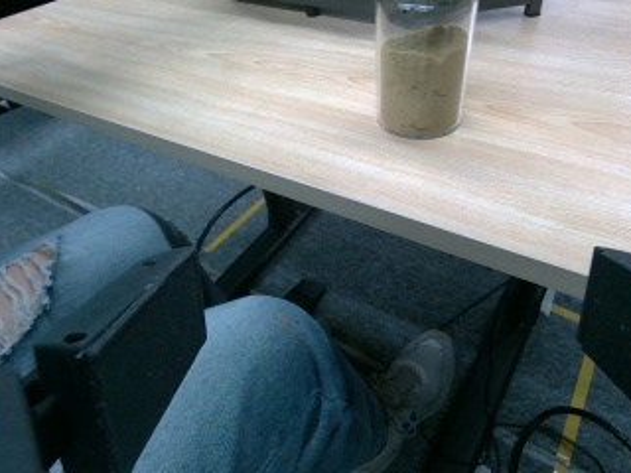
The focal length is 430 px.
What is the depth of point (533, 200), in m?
0.211
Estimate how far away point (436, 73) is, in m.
0.226
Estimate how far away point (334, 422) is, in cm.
25.8
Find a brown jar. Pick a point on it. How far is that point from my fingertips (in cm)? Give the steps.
Where the fingertips would meet: at (386, 261), depth ~ 11.2 cm
Brown jar: at (424, 79), depth ~ 22.8 cm
Ahead = object depth - fingertip depth = 22.8 - 11.2 = 11.6 cm
Right of the fingertips ~ 3.0 cm
Down from the fingertips ~ -9.0 cm
Straight-line distance = sqrt(ahead**2 + right**2 + down**2) = sqrt(11.6**2 + 3.0**2 + (-9.0)**2) = 15.0 cm
